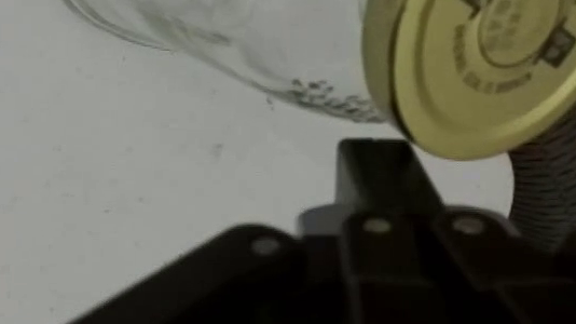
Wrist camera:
<question>Measure the straight-line distance from the spot at <510, 136> to the lid near <506, 7>.</question>
<answer>30 millimetres</answer>
<question>How far is the spot at <406, 8> beyond the spot at <387, 265> as seen from the camera?</question>
<answer>27 millimetres</answer>
<question>Please tell me the depth of the lid near <506, 7> as seen from the camera.</question>
<answer>156 millimetres</answer>
<question>Guess how far the spot at <57, 200> is from the lens.</question>
<answer>307 millimetres</answer>
<question>Of the spot at <104, 80> and the spot at <510, 136>, which lies nearer to the camera?</question>
<answer>the spot at <510, 136></answer>
<question>Roughly how far is the spot at <57, 200> from the spot at <104, 80> in the actual scene?</question>
<answer>50 millimetres</answer>
<question>Calculate the distance from the spot at <84, 85> to the spot at <396, 45>.</question>
<answer>180 millimetres</answer>
<question>In this photo, does the spot at <84, 85> lie less than 100 millimetres from the point the shot was taken from? (yes/no)</question>
<answer>no</answer>
